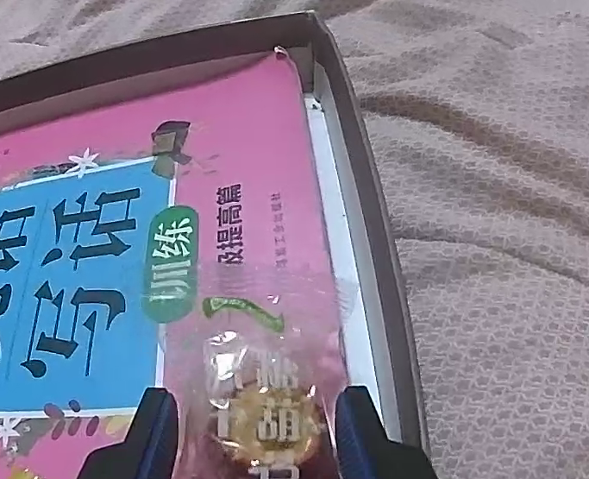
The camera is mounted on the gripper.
Query: Point to the book, then give the depth in m. Format: JSON
Result: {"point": [9, 284], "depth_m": 0.19}
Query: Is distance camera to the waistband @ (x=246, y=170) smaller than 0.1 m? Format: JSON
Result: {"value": null}
